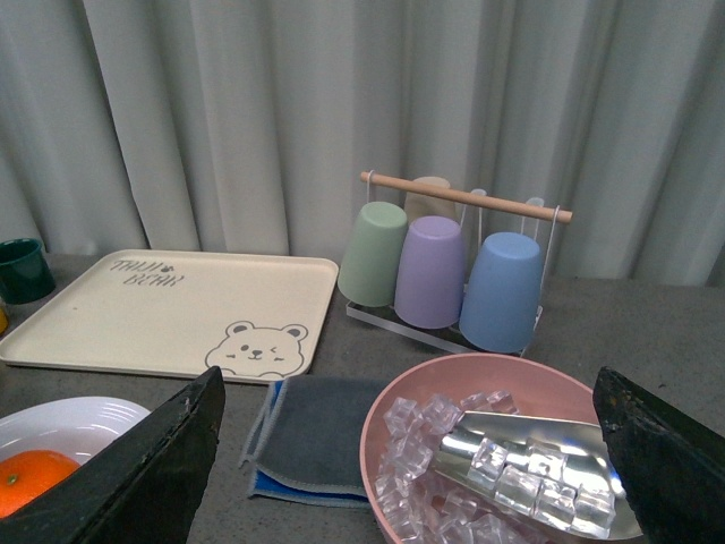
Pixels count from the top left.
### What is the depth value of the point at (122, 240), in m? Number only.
0.741

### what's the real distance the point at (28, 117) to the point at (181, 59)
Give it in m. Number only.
0.251

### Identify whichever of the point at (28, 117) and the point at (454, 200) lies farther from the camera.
point at (28, 117)

